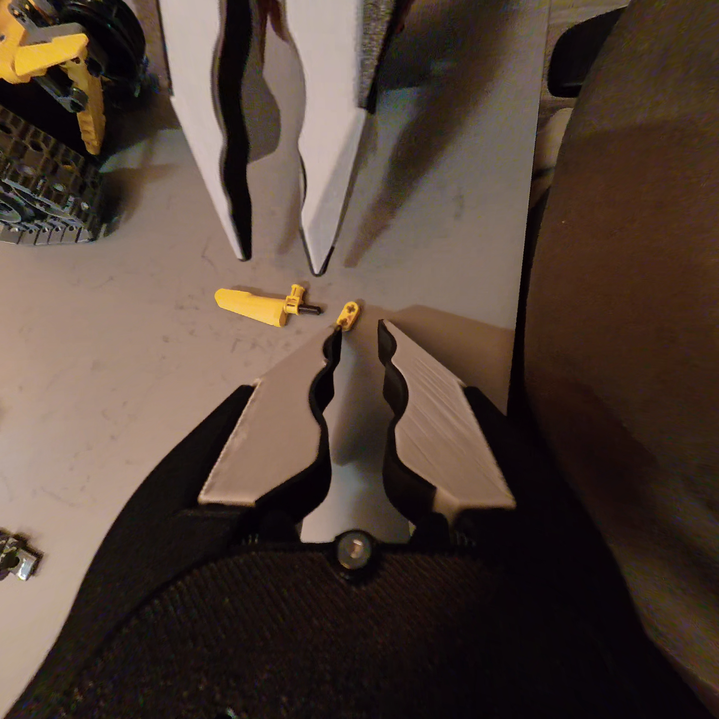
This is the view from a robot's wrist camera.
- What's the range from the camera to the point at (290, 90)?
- 20.4 centimeters
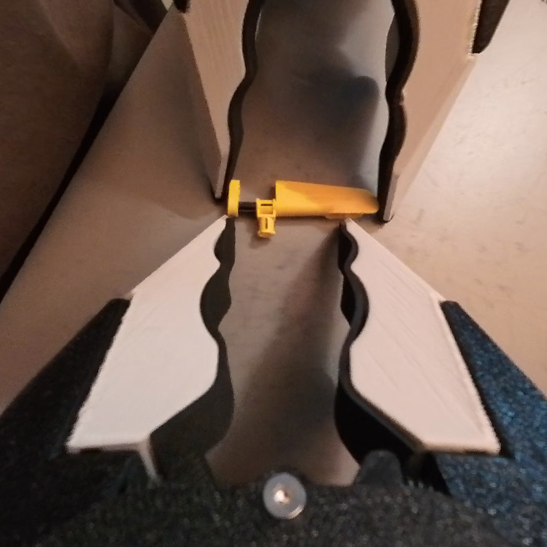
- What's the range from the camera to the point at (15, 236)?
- 14.5 centimeters
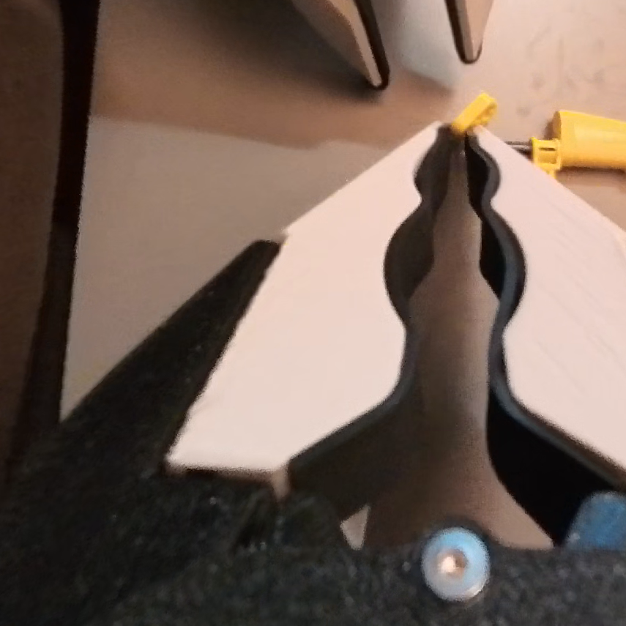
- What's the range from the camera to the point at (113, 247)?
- 15.1 centimeters
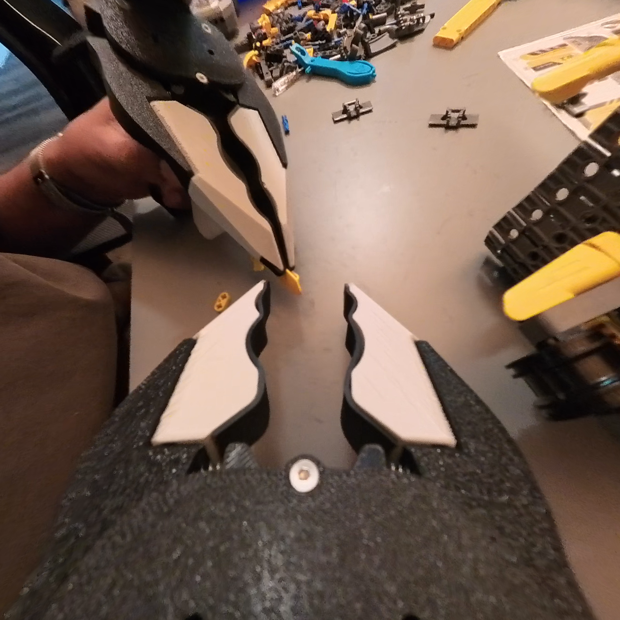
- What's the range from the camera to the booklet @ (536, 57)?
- 23.4 centimeters
